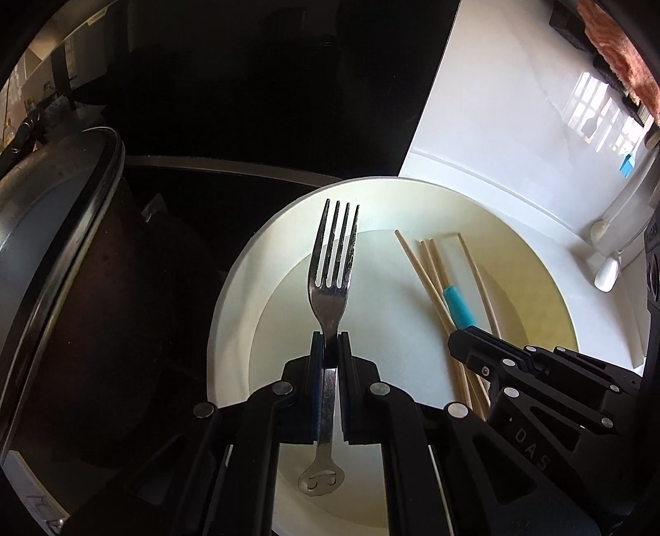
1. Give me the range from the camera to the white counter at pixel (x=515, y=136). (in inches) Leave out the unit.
9.7
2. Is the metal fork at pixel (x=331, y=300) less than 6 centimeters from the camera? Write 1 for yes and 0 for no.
0
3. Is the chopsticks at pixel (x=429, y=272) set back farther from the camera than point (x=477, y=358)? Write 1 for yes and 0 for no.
1
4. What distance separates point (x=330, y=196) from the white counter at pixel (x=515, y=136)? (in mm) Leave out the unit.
306
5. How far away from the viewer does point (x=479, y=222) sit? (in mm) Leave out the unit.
209
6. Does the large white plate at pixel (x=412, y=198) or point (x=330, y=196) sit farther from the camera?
large white plate at pixel (x=412, y=198)
